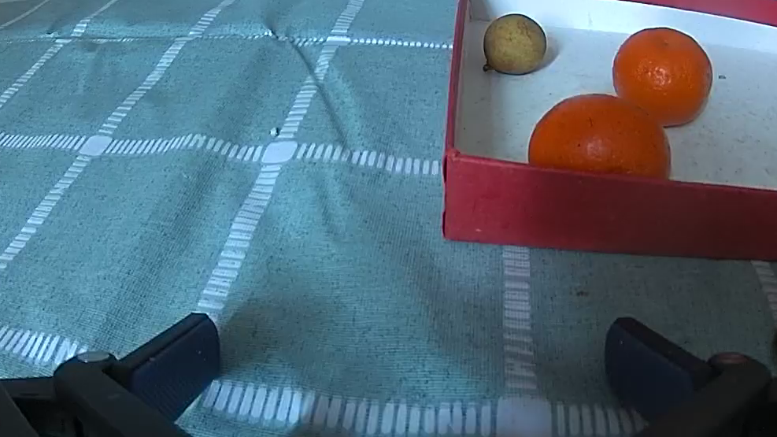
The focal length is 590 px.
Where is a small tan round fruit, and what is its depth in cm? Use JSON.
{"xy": [514, 43], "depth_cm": 25.8}
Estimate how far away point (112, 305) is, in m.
0.161
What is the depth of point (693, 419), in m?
0.075
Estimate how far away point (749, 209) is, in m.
0.160
